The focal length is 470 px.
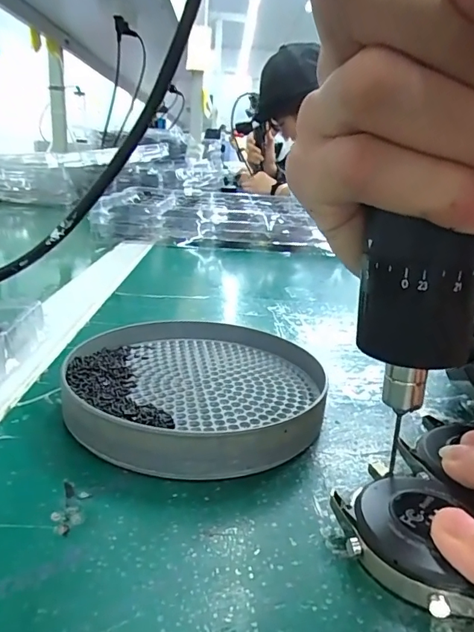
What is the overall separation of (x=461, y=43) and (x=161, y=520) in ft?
0.48

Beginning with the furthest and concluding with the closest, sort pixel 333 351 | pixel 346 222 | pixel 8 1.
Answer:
pixel 8 1 > pixel 333 351 > pixel 346 222

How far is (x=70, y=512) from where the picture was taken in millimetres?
144

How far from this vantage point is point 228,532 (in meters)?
0.14

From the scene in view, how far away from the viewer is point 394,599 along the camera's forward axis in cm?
12.4

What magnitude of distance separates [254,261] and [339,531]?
464 millimetres

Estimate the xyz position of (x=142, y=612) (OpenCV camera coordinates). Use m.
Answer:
(-0.023, 0.073, 0.115)

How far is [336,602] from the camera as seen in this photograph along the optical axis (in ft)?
0.40

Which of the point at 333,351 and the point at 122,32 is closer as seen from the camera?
the point at 333,351

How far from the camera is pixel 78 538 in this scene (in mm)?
135

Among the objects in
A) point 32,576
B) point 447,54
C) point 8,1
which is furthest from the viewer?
point 8,1

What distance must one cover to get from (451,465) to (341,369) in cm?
11.1

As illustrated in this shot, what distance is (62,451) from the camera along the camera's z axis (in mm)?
174

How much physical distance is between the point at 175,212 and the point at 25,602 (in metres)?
0.52

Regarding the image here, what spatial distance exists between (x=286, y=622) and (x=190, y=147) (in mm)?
1547

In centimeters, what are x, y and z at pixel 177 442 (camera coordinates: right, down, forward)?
(-2.0, 4.2, 15.6)

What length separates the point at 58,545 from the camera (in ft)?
0.43

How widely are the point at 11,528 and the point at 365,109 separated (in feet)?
0.48

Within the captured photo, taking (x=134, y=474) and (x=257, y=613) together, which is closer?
(x=257, y=613)

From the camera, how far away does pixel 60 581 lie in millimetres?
121

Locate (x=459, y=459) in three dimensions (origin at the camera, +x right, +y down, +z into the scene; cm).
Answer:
(7.4, 4.8, 15.5)

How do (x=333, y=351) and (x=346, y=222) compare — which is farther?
(x=333, y=351)

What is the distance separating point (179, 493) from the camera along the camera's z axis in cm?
15.6
